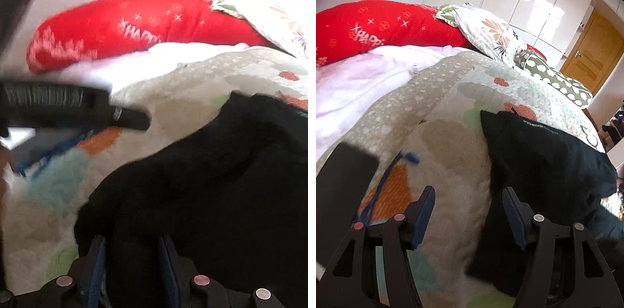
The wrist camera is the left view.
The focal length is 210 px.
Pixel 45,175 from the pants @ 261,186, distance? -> About 20.9 cm
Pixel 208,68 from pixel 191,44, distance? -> About 22.7 cm
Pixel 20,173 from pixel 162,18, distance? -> About 62.3 cm
